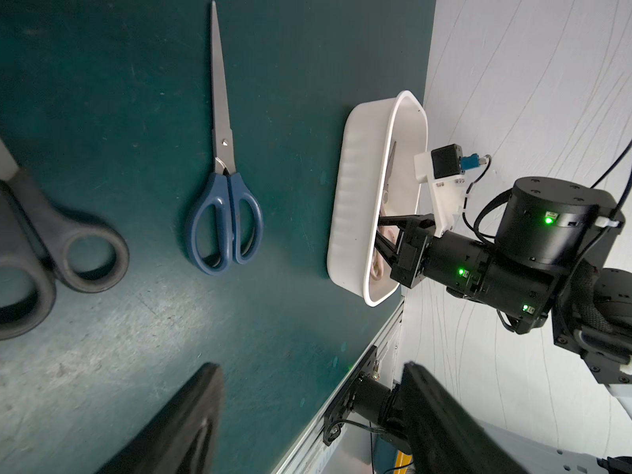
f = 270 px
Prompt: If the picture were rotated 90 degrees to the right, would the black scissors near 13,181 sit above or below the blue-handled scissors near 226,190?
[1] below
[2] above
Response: 2

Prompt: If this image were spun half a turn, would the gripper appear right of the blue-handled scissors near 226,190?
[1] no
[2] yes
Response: 1

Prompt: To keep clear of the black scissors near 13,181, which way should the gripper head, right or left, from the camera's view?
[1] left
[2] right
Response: 2

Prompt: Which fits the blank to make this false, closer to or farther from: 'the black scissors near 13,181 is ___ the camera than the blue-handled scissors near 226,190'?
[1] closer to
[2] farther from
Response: 2

